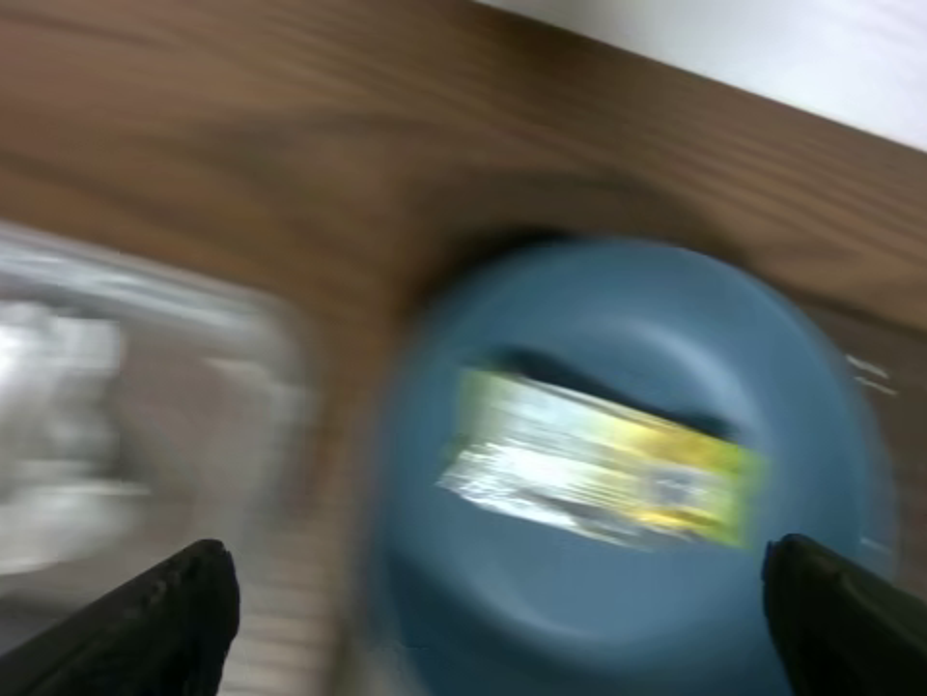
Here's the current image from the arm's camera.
From the wrist camera, does the plate near (647, 561) show up left or right of the gripper?
right
Find the left/right offset of the wrapper near (607, 455) relative to the tips of the gripper. Report lengths in centimetres.
right: 4.6
How far must you still advance to be level with the plate near (647, 561) in centimetres?
13.7
